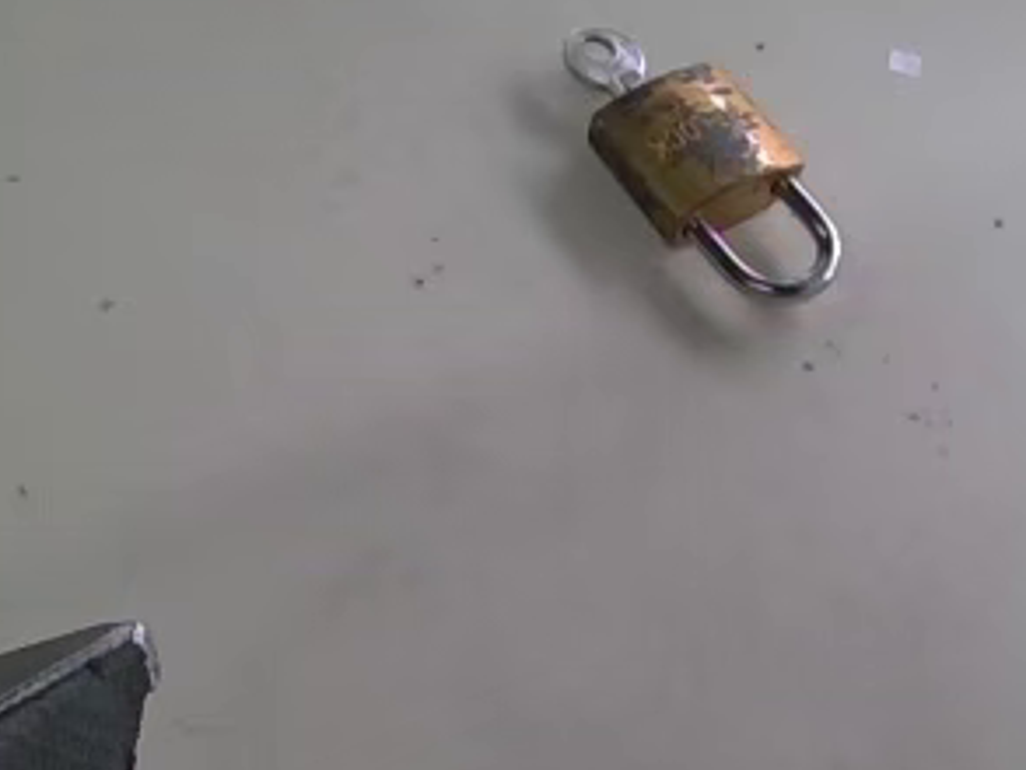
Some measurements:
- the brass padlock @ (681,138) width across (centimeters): 2.4
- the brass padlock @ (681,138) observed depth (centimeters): 20.0
